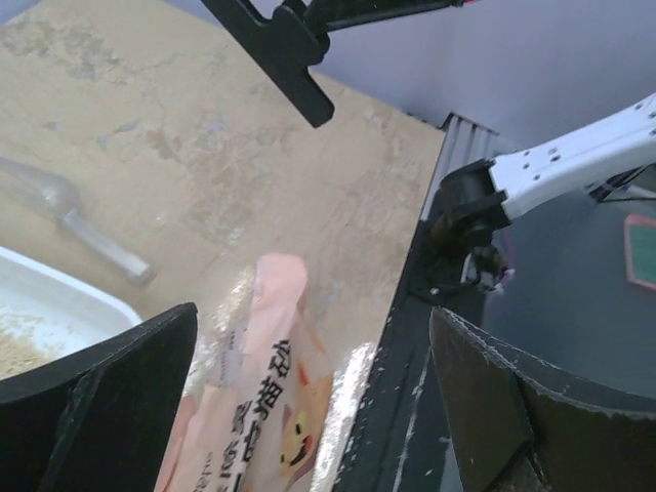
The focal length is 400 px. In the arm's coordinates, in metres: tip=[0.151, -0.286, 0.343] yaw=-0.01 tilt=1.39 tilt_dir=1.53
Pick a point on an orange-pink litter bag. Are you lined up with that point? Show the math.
Orange-pink litter bag: at (249, 422)
Where the gripper would land if lowered vertically: (272, 401)
Error right in the image: about -0.015 m
Error up in the image: about -0.017 m
Image right, in the arm's axes = (cos(yaw), sin(yaw)) = (cos(-0.01), sin(-0.01)) = (1.000, -0.010)
Image up, in the arm's axes = (-sin(yaw), cos(yaw)) = (0.010, 1.000)
Move = error right * image right + error up * image up = -0.015 * (1.000, -0.010) + (-0.017) * (0.010, 1.000) = (-0.015, -0.017) m
New position = tip + move = (0.151, -0.286) + (-0.015, -0.017) = (0.136, -0.303) m
Length of the move = sqrt((-0.015)^2 + (-0.017)^2) = 0.023 m
Lined up (within 0.02 m)? 0.023 >= 0.02, so no
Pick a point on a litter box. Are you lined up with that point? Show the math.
Litter box: at (53, 312)
Where the gripper would land if lowered vertically: (272, 401)
Error right in the image: about -0.228 m
Error up in the image: about 0.106 m
Image right, in the arm's axes = (cos(yaw), sin(yaw)) = (cos(-0.01), sin(-0.01)) = (1.000, -0.010)
Image up, in the arm's axes = (-sin(yaw), cos(yaw)) = (0.010, 1.000)
Move = error right * image right + error up * image up = -0.228 * (1.000, -0.010) + 0.106 * (0.010, 1.000) = (-0.227, 0.108) m
New position = tip + move = (0.151, -0.286) + (-0.227, 0.108) = (-0.076, -0.178) m
Length of the move = sqrt((-0.227)^2 + 0.108^2) = 0.251 m
Lined up (within 0.02 m)? 0.251 >= 0.02, so no
